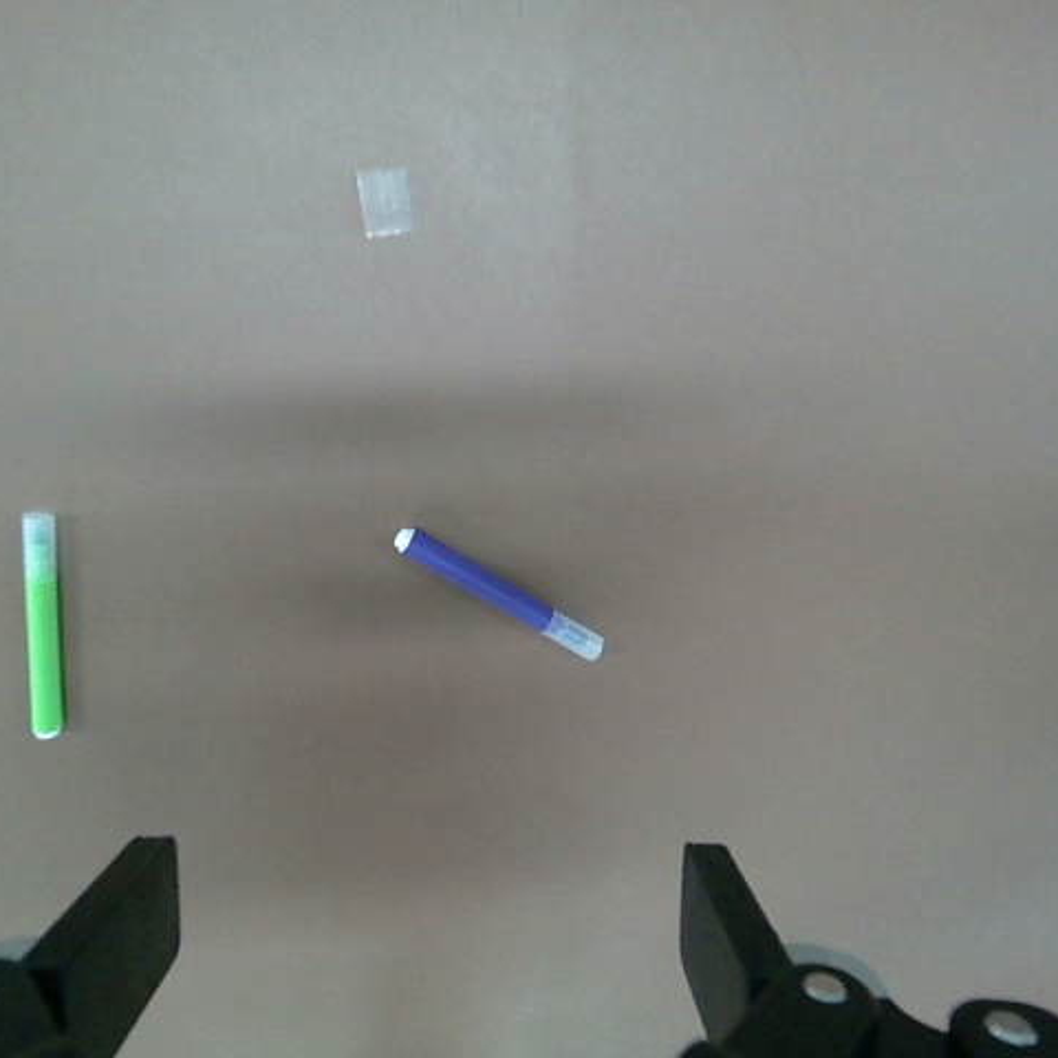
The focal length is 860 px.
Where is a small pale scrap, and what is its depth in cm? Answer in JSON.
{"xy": [384, 197], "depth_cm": 41.2}
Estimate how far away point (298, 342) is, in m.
0.431
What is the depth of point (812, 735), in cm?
52.2
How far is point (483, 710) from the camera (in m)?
0.502
